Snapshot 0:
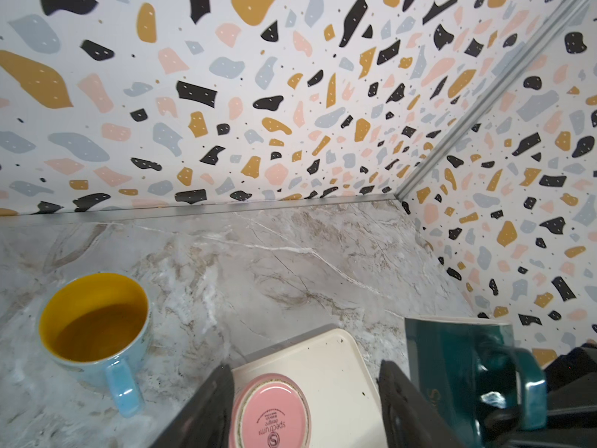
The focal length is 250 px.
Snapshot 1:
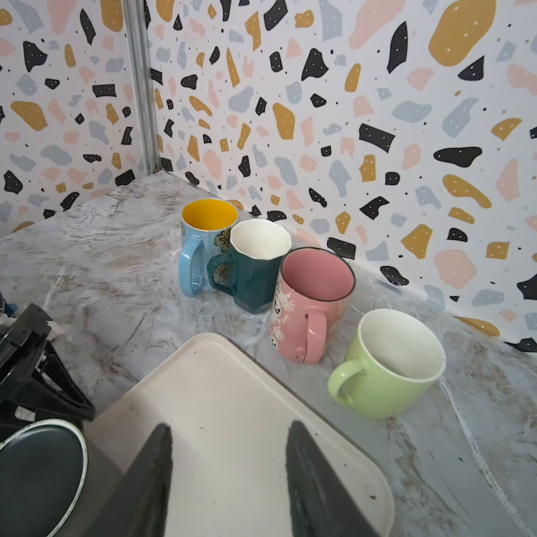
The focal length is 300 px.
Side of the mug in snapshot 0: left.
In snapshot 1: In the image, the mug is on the right.
